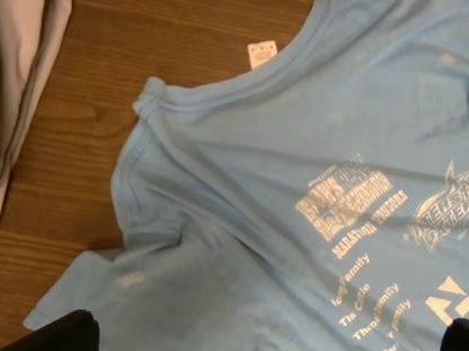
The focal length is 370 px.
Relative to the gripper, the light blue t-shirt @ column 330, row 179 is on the right.
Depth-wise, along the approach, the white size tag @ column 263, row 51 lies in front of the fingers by 29.1 centimeters.
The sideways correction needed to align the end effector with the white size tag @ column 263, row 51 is 0.9 centimeters to the left.
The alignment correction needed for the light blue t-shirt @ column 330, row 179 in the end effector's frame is 5.4 centimeters to the right and 6.0 centimeters down.
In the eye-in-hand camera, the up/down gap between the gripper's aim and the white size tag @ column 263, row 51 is 5.1 centimeters up.
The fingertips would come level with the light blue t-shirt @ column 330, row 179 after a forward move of 24.8 centimeters.
